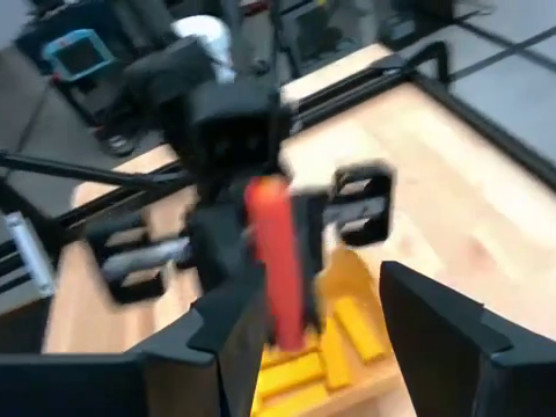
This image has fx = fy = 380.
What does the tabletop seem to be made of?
Light-colored wood
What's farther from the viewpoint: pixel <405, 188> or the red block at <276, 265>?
Probably pixel <405, 188>.
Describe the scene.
A blurry view from a gripper shows a light wooden table with several yellow blocks in or around a yellowish container. A long red-orange piece is in front of black robotic equipment in the middle. Black frame bars and other dark equipment are visible in the background.
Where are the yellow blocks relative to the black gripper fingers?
The yellow blocks are between the two black gripper fingers in the view.
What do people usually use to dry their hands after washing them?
A towel
